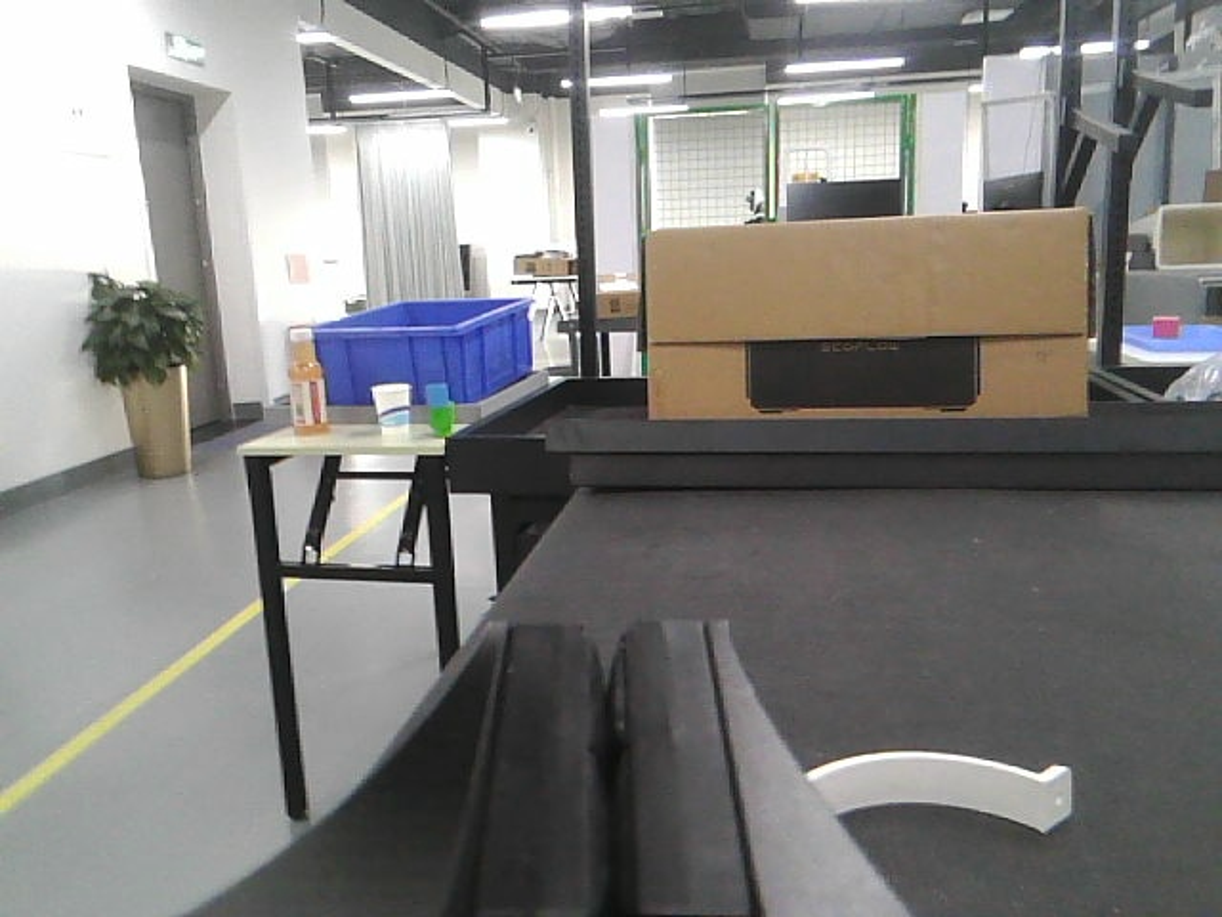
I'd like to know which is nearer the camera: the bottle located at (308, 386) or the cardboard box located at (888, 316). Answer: the cardboard box
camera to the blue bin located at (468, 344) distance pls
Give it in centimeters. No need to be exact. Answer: 201 centimeters
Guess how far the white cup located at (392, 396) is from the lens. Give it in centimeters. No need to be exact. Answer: 189 centimeters
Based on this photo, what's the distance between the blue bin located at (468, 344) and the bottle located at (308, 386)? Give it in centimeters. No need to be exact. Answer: 35 centimeters
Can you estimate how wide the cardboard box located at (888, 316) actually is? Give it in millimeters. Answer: 224 millimeters
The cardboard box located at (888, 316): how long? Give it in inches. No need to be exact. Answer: 19 inches
